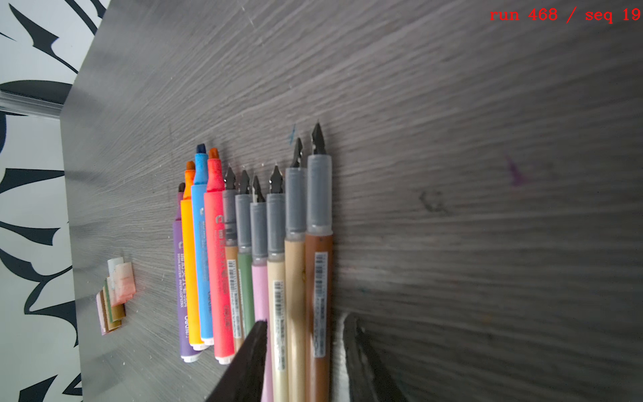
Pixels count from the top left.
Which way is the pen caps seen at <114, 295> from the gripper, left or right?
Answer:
Left.
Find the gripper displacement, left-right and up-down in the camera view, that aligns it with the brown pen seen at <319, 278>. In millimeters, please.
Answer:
Right: 6 mm, up: 16 mm.
